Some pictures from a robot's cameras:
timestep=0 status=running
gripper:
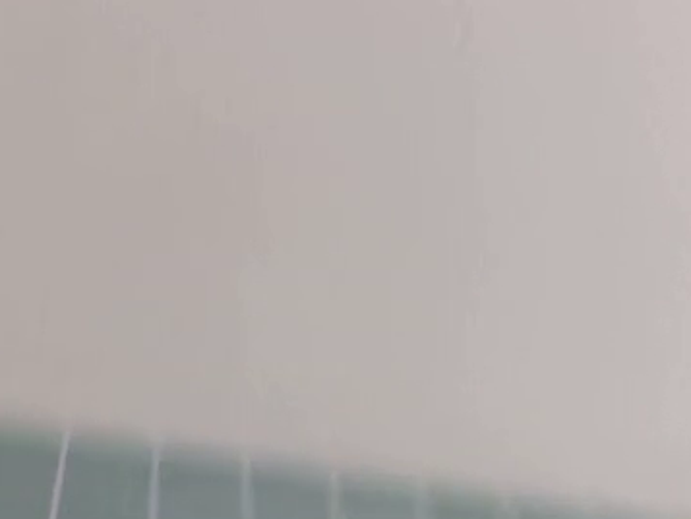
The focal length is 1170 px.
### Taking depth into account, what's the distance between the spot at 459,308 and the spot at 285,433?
0.121 m

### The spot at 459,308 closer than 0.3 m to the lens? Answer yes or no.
No

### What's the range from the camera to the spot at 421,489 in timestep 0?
0.679 m

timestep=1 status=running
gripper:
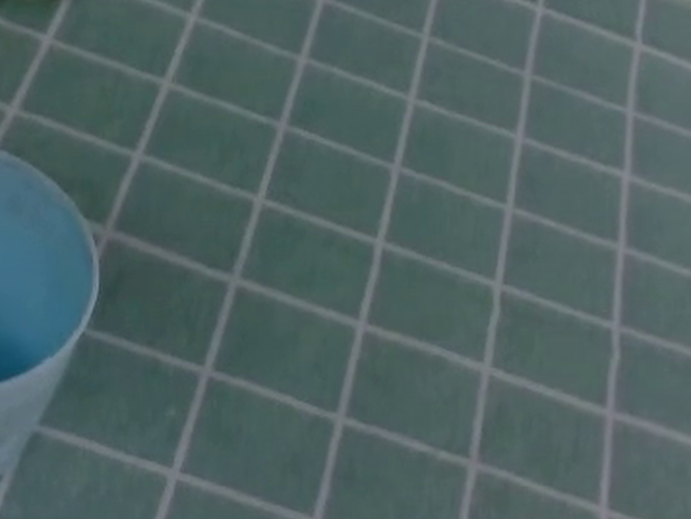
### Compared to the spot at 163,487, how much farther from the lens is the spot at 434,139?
0.133 m

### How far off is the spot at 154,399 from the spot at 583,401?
0.164 m

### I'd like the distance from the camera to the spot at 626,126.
0.545 m

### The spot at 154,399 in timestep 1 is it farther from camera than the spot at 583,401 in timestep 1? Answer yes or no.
No

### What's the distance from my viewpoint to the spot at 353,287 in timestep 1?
0.440 m

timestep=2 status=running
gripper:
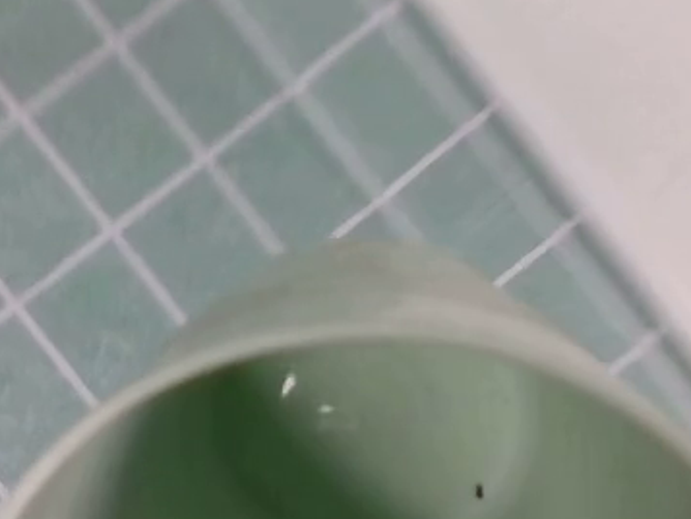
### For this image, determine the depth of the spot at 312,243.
0.417 m

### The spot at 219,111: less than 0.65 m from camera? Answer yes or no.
Yes

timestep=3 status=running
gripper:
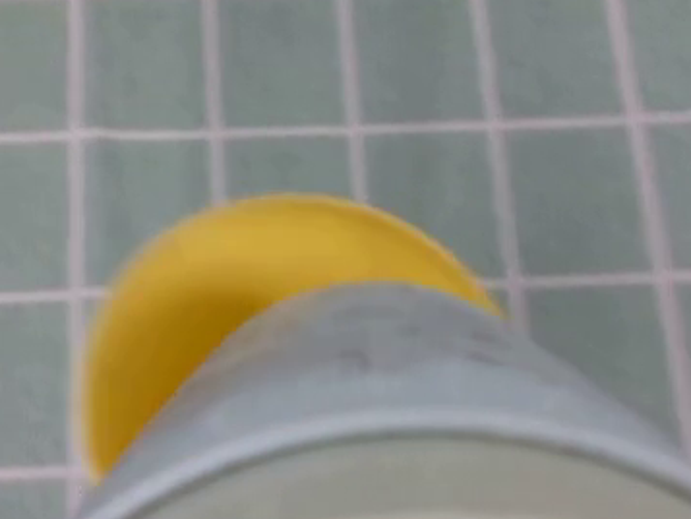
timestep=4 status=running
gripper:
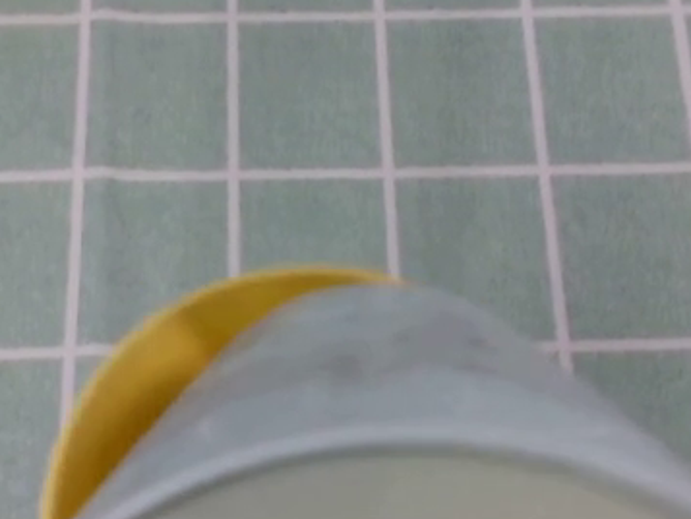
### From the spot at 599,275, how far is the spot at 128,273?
0.121 m

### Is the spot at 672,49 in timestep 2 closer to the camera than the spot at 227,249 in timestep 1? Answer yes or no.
Yes

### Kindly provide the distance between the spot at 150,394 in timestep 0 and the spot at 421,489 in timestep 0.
0.168 m

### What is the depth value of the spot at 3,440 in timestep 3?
0.306 m

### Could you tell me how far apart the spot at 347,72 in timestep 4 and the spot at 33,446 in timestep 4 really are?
0.135 m

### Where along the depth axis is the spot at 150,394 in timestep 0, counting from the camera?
0.638 m

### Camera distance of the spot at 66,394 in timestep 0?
0.630 m

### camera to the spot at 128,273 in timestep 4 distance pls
0.300 m

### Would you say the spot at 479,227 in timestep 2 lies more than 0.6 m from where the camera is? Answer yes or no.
No

